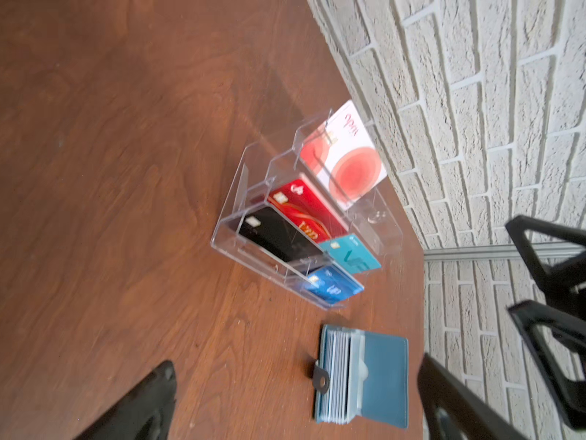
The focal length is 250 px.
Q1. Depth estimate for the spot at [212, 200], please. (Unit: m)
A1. 0.218 m.

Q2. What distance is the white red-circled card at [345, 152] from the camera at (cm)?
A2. 21.3 cm.

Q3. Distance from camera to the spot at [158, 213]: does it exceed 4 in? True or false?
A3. True.

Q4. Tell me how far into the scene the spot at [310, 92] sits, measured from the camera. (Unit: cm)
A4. 37.3 cm.

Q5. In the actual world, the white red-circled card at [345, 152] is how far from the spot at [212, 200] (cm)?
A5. 12.1 cm.

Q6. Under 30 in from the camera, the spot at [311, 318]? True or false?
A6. True.

